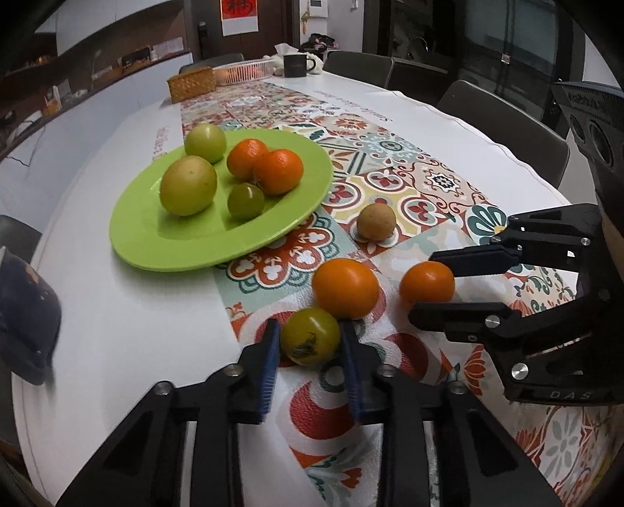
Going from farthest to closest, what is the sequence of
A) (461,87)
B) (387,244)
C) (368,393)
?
(461,87)
(387,244)
(368,393)

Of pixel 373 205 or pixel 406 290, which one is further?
pixel 373 205

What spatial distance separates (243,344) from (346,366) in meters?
0.062

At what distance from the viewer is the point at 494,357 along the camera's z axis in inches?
2.81

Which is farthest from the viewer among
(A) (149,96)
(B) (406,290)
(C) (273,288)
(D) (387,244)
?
(A) (149,96)

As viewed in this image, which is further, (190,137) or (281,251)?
(190,137)

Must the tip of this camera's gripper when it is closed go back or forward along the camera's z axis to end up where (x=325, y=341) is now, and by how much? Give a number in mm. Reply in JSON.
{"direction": "back", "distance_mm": 24}

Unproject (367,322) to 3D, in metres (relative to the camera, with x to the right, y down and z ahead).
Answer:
(0.033, 0.033, 0.134)

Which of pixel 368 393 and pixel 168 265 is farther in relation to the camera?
pixel 168 265

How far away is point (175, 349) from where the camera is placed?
122 mm

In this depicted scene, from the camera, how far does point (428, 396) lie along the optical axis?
6.7 cm

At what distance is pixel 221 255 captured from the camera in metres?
0.138

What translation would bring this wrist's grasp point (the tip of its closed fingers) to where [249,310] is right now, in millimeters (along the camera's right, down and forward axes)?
(-36, -8, 9)

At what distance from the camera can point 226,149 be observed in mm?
249

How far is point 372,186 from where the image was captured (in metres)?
0.215

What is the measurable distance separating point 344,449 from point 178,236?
183 millimetres

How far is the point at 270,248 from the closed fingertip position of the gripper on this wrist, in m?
0.066

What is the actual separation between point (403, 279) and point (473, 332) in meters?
0.054

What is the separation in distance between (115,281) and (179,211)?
0.272 feet

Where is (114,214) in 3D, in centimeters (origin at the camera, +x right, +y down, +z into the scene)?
(-18.7, -4.9, 17.1)

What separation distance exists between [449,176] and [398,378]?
0.848ft

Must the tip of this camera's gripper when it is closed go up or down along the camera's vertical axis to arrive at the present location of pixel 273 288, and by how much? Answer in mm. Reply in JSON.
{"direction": "up", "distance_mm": 20}

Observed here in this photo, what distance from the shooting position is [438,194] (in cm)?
21.3

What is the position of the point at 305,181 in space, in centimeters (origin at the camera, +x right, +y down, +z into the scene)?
(-0.4, -7.0, 19.2)

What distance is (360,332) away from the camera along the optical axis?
13.0cm

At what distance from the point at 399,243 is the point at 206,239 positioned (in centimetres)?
14.0

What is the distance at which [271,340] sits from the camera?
4.04 inches
